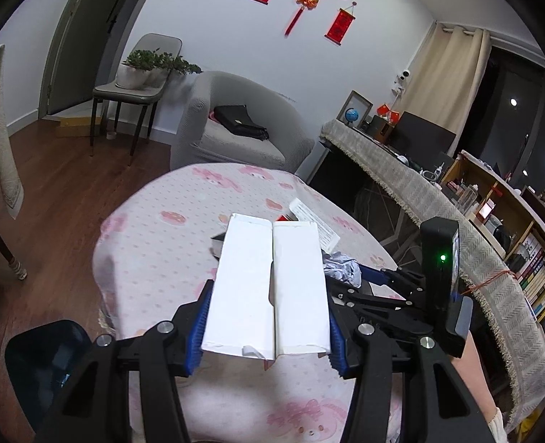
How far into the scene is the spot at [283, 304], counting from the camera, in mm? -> 89
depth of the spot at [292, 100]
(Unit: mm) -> 1515
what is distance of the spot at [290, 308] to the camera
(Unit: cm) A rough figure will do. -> 9
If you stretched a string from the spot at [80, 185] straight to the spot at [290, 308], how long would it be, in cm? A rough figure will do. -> 122
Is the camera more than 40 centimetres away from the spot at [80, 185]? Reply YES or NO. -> YES
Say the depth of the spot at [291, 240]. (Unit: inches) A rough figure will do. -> 5
